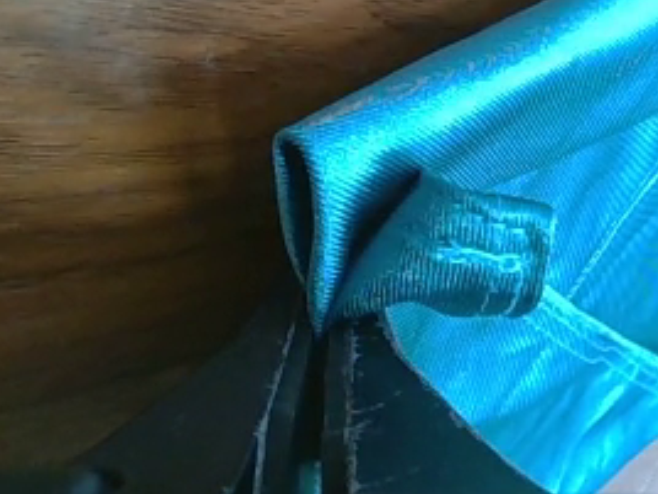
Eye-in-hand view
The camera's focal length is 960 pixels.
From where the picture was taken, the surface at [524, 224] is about 14 centimetres away.
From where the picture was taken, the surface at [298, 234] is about 12 centimetres away.
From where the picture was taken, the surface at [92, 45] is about 10 centimetres away.
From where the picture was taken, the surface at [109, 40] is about 10 centimetres away.
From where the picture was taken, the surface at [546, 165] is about 18 centimetres away.
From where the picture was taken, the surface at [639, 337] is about 29 centimetres away.
